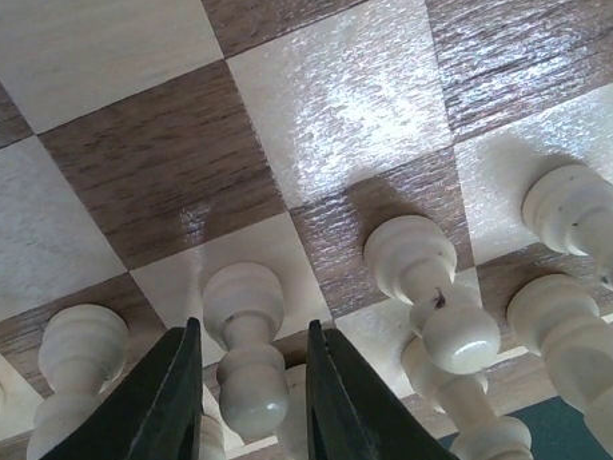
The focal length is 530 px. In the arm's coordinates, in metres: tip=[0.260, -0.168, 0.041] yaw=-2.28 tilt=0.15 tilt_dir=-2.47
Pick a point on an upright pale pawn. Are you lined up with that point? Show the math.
Upright pale pawn: at (254, 391)
Going straight down, the gripper lands at: (256, 354)
Offset right in the picture ≈ -0.002 m
Offset up in the picture ≈ 0.007 m (measured parallel to the ground, though from here the point appears below the landing spot)
Picture right, in the arm's axes = (cos(yaw), sin(yaw)) = (cos(-2.28), sin(-2.28)) = (-0.651, -0.759)
Picture up, in the arm's axes = (-sin(yaw), cos(yaw)) = (0.759, -0.651)
Move = offset right * picture right + offset up * picture up = -0.002 * (-0.651, -0.759) + 0.007 * (0.759, -0.651) = (0.007, -0.003) m
New position = tip + move = (0.260, -0.168) + (0.007, -0.003) = (0.267, -0.171) m
Distance to move = sqrt(0.007^2 + (-0.003)^2) = 0.008 m
Lined up (within 0.02 m)? 0.008 < 0.02, so yes
